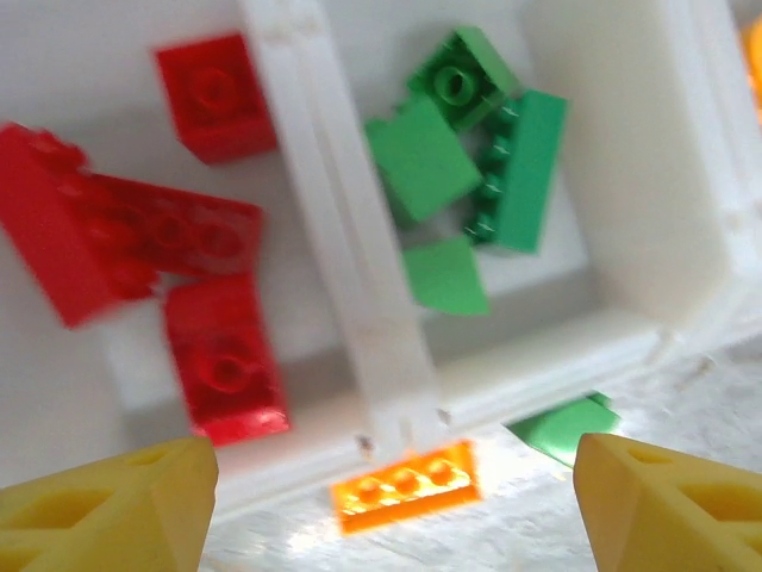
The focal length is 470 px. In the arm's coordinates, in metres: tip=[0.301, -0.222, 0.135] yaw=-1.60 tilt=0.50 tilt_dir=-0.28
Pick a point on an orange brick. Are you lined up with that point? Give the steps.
Orange brick: at (407, 484)
Where the gripper would land: (373, 411)
Gap right in the image ≈ 0.020 m
Gap up in the image ≈ -0.047 m
Image right, in the arm's axes = (cos(yaw), sin(yaw)) = (cos(-1.60), sin(-1.60)) = (-0.029, -1.000)
Image up, in the arm's axes = (-sin(yaw), cos(yaw)) = (1.000, -0.029)
Move = gap right × image right + gap up × image up = 0.020 × (-0.029, -1.000) + (-0.047) × (1.000, -0.029) = (-0.048, -0.019) m
Target = tip + move = (0.301, -0.222) + (-0.048, -0.019) = (0.253, -0.241) m
Length of the move = √((-0.048)² + (-0.019)²) = 0.052 m
Lined up (within 0.02 m)? 0.052 ≥ 0.02, so no
